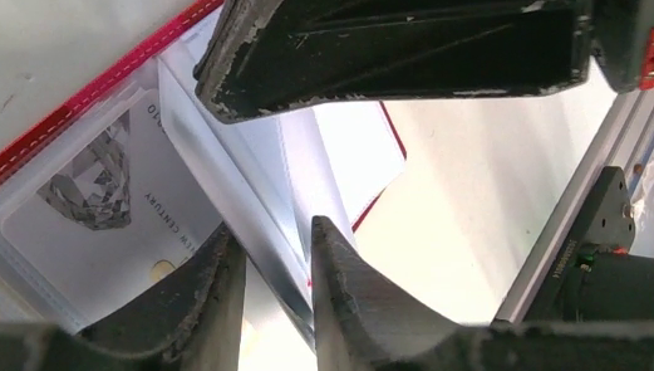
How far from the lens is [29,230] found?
11.6 centimetres

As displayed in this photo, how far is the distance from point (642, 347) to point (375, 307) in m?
0.053

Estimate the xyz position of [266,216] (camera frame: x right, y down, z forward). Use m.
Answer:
(-0.019, 0.010, 0.170)

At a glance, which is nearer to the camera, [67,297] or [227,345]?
[227,345]

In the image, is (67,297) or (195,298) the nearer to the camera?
(195,298)

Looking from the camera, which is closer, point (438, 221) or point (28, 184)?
point (28, 184)

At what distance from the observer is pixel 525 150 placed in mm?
323

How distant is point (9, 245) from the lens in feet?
0.375

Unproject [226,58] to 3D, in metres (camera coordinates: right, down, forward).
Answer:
(-0.021, -0.026, 0.108)

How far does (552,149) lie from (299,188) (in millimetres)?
226

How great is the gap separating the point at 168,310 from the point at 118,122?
0.220ft

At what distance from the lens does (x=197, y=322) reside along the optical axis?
7.7 cm

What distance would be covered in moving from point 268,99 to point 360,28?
1.16 inches

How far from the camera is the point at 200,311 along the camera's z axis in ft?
0.270

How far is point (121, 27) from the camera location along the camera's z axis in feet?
0.476

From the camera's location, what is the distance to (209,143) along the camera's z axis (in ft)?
0.507

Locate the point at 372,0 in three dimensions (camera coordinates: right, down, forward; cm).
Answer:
(0.8, -3.4, 9.8)

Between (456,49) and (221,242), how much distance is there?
0.065m

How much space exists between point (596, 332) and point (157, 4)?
14.8 cm

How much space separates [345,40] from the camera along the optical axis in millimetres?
107

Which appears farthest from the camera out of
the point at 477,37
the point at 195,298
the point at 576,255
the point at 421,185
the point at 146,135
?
the point at 576,255

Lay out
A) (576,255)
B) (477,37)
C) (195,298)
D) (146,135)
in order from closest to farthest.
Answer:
(195,298)
(477,37)
(146,135)
(576,255)

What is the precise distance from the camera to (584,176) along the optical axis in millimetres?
383
